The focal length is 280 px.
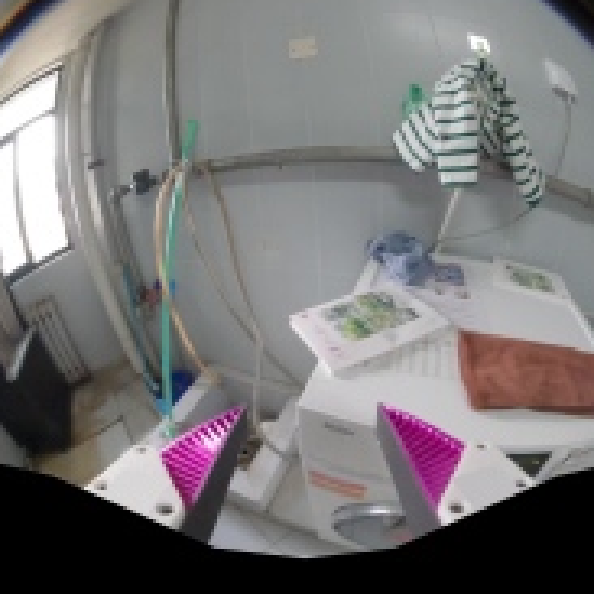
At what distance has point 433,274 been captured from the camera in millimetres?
622

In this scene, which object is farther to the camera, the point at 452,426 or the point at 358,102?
the point at 358,102

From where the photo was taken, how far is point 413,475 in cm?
8.1

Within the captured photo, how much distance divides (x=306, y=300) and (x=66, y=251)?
1.833 m

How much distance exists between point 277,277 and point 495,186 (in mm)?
789

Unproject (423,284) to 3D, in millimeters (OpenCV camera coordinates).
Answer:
(280, -30, 588)

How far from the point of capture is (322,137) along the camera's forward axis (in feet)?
2.415

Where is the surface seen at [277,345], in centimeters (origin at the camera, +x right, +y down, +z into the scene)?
(-8.4, 20.7, 120.4)

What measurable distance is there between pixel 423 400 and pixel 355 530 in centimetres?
40.0

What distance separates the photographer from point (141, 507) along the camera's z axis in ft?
0.182

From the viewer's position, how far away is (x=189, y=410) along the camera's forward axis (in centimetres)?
121.0

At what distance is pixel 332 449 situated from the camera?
34.4 cm

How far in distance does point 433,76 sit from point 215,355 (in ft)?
4.976

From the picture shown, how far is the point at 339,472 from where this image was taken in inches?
14.22

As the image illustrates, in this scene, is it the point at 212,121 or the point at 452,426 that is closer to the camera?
the point at 452,426

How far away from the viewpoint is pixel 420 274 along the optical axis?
598 millimetres

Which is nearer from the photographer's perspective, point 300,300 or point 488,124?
point 488,124

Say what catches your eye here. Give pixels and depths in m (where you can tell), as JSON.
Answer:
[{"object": "reddish-brown towel", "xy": [537, 374], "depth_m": 0.293}, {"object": "window", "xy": [30, 173]}, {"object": "printed booklet", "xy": [368, 326], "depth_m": 0.455}, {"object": "white box", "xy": [339, 443], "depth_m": 0.332}, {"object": "white table", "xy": [462, 322]}, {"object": "striped garment", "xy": [469, 128], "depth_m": 0.398}]
